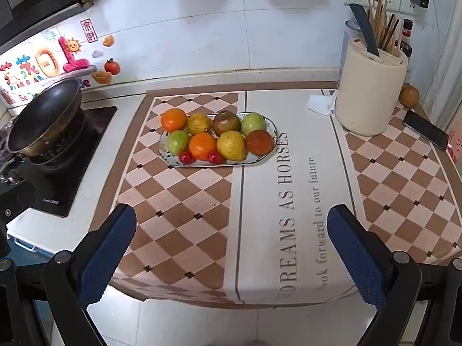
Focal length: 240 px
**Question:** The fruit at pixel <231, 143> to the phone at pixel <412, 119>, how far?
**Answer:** Approximately 0.521 m.

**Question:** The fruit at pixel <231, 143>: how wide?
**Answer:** Approximately 0.058 m.

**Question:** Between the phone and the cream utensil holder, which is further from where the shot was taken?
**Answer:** The phone.

